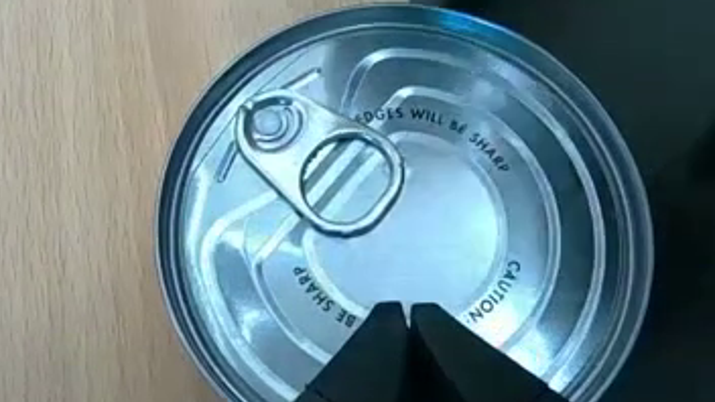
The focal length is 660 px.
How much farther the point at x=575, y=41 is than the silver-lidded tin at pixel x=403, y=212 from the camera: 75 mm.
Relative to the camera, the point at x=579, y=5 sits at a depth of 203 mm.
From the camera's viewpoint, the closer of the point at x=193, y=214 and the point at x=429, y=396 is the point at x=429, y=396.
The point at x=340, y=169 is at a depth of 123 mm.
